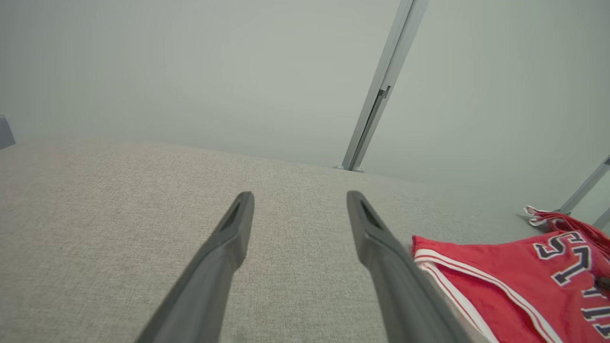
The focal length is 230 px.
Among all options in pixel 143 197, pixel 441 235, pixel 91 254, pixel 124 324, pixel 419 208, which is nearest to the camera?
pixel 124 324

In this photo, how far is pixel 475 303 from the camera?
0.660ft

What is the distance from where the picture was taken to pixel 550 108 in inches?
27.40

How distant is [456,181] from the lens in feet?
2.649

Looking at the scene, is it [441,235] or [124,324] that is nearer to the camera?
[124,324]

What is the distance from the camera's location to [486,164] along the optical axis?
0.781 meters

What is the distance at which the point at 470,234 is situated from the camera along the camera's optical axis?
0.325m

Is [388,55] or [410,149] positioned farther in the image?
[410,149]

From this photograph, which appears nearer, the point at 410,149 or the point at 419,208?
the point at 419,208

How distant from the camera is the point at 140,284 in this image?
17.1 centimetres

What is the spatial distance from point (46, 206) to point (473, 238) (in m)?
0.491

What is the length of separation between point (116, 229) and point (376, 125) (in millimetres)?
632

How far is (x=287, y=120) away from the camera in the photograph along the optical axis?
0.640 meters

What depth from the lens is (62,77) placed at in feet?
1.676

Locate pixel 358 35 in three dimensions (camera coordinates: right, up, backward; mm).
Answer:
(132, 313, -559)

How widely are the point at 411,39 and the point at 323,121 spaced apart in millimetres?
299

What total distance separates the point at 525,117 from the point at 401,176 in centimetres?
41.4

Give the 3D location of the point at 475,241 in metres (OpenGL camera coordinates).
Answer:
(0.232, -0.102, -0.312)

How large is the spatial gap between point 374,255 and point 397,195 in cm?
33.4

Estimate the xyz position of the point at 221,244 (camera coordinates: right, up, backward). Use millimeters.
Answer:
(-27, -25, -77)

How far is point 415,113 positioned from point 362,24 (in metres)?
0.290

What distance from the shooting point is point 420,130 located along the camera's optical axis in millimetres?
708

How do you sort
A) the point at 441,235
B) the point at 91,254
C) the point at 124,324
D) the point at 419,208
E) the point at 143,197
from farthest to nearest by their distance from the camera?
the point at 419,208 → the point at 441,235 → the point at 143,197 → the point at 91,254 → the point at 124,324
